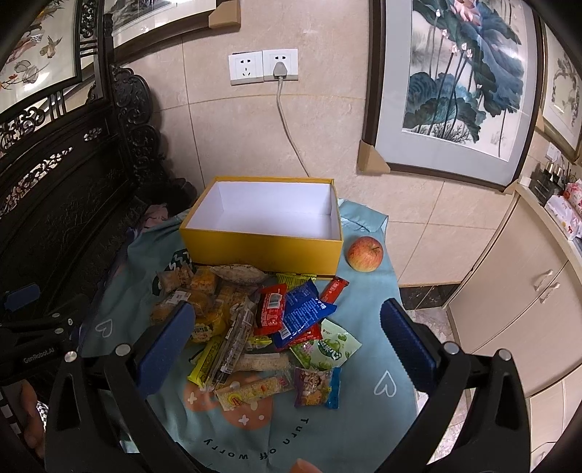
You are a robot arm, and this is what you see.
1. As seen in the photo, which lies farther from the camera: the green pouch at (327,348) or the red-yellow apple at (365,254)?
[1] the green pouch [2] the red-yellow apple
2
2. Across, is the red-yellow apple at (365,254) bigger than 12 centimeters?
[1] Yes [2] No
2
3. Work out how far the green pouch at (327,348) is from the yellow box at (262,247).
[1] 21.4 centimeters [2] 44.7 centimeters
1
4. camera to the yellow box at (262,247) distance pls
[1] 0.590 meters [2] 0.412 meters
2
